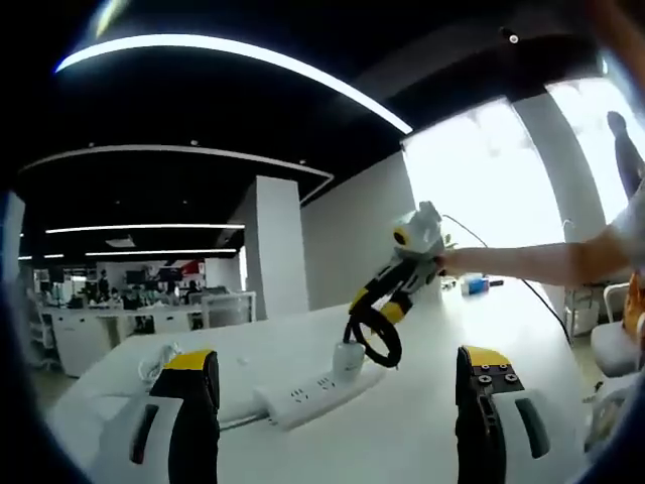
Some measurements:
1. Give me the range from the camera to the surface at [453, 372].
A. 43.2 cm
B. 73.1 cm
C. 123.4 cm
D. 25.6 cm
D
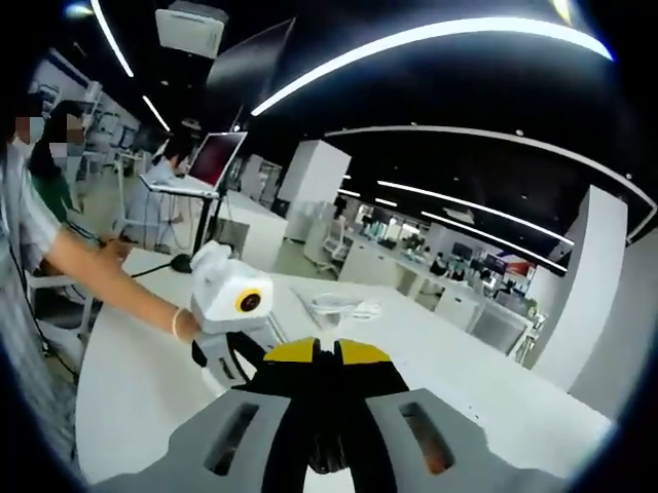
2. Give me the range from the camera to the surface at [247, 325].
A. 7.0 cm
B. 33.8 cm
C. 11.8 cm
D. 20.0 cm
D
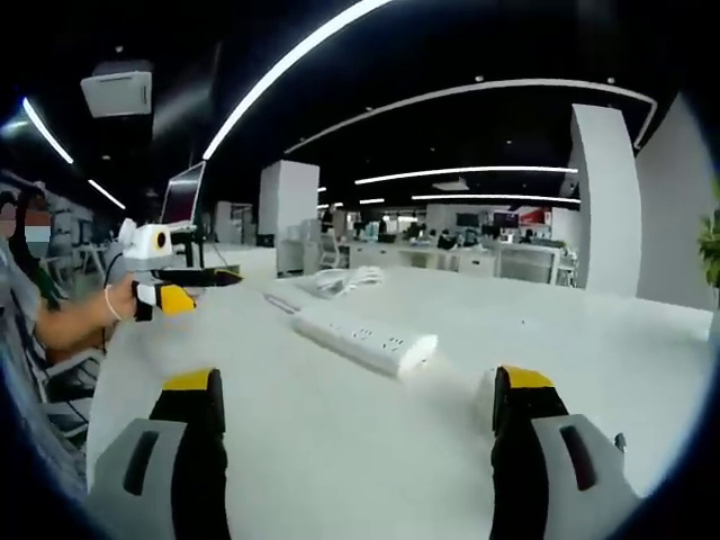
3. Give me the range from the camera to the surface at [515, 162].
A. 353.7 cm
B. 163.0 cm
A
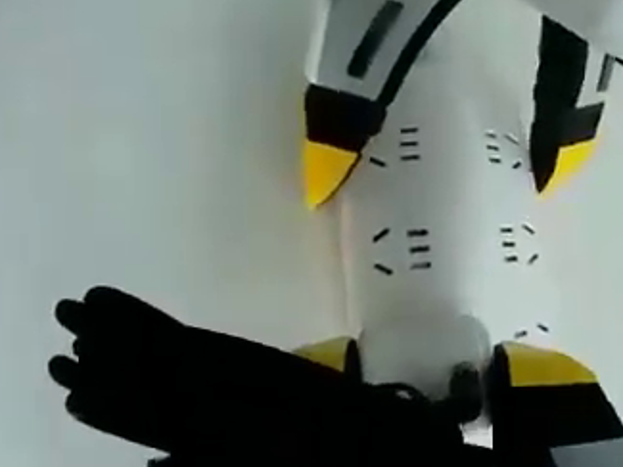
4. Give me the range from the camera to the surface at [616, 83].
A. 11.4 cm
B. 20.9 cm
B
